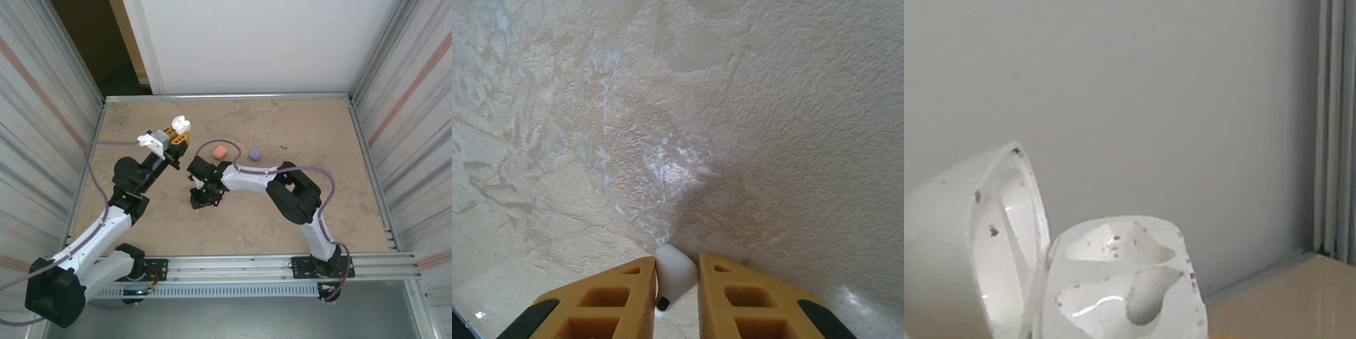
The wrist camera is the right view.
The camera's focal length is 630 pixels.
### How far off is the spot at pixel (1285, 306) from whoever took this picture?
30.7 inches.

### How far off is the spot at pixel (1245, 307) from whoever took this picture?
30.9 inches.

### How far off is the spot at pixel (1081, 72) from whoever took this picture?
28.1 inches.

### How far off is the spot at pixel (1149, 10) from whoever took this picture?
29.6 inches.

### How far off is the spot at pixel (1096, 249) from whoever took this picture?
3.7 inches.

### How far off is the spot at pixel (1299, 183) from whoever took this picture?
39.6 inches.

